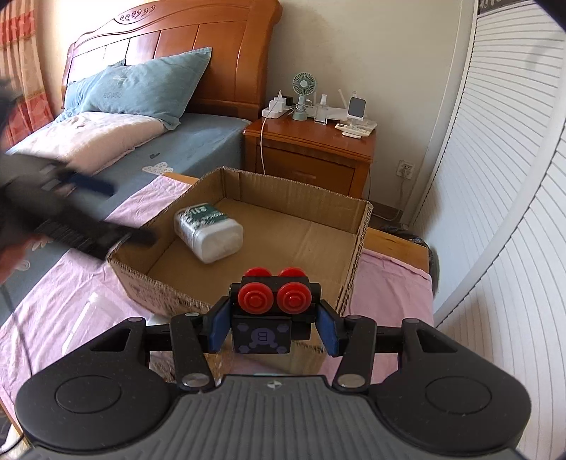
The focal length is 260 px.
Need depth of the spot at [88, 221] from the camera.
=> around 135 millimeters
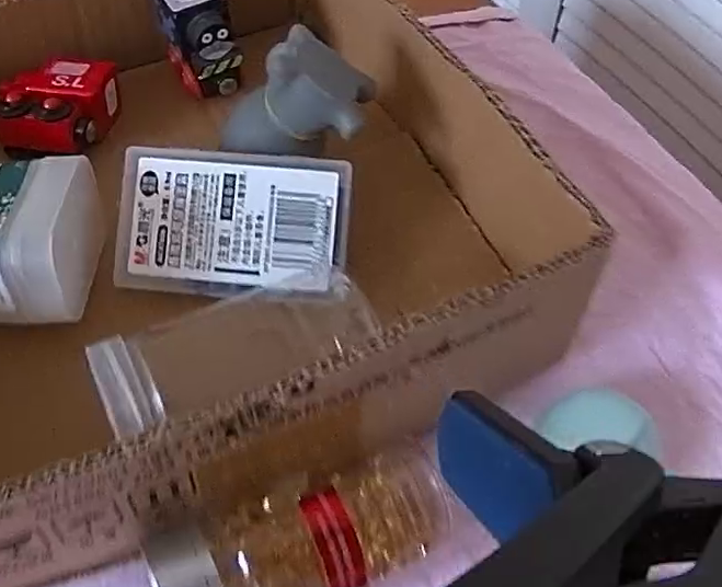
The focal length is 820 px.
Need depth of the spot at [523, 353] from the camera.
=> around 284 millimeters
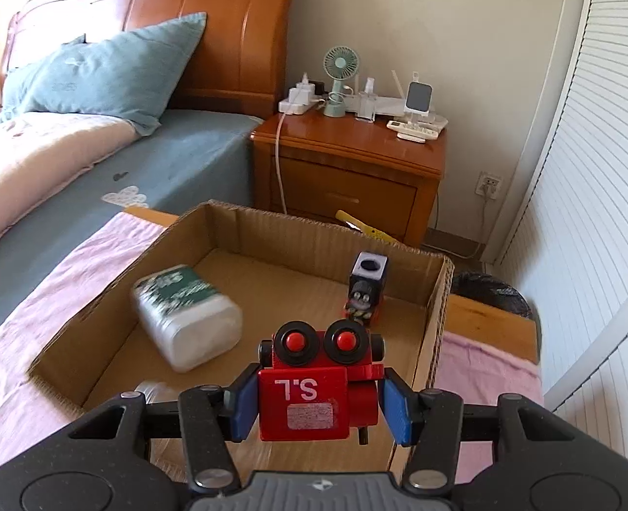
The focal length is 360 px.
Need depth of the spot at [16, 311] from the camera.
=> around 313 millimeters
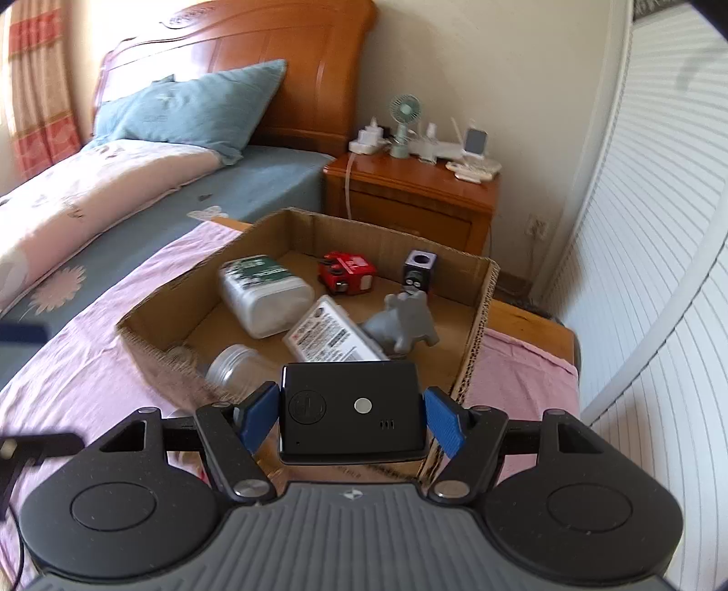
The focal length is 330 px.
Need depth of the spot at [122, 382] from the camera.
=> around 266 millimeters
